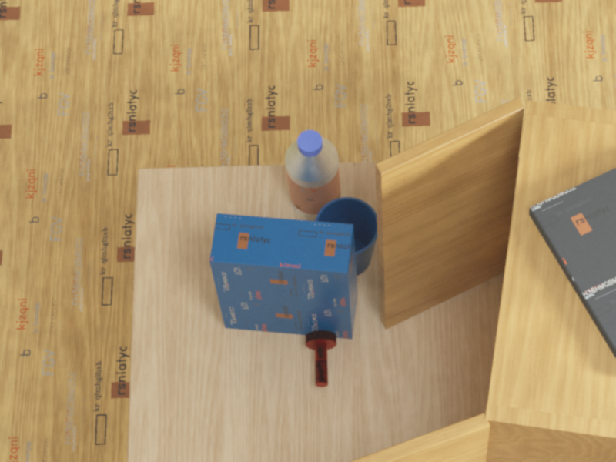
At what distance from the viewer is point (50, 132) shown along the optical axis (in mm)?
3209

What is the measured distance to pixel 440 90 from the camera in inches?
126.25

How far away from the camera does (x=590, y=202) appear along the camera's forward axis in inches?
71.90

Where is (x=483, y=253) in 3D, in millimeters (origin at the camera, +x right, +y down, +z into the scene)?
(211, 27, 2183)

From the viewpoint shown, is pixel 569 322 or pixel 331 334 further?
pixel 331 334

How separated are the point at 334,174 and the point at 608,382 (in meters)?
0.584

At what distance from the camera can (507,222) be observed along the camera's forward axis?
2.136m

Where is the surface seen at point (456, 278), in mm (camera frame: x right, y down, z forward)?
(181, 57, 2209)

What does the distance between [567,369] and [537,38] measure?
1559mm

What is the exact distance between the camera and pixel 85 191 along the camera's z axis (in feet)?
10.350

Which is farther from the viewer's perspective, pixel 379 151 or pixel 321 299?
pixel 379 151

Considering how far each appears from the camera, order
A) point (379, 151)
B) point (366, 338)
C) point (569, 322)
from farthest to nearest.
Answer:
point (379, 151)
point (366, 338)
point (569, 322)

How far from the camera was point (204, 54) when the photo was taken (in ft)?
10.706

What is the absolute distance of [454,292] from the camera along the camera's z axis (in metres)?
2.247

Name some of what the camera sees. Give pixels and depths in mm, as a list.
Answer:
- box (285, 274): 2087 mm
- bottle (312, 173): 2216 mm

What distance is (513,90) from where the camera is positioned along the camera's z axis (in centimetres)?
319.9

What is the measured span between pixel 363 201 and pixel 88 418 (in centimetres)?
92.7

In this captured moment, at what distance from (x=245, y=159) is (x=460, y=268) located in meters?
1.036
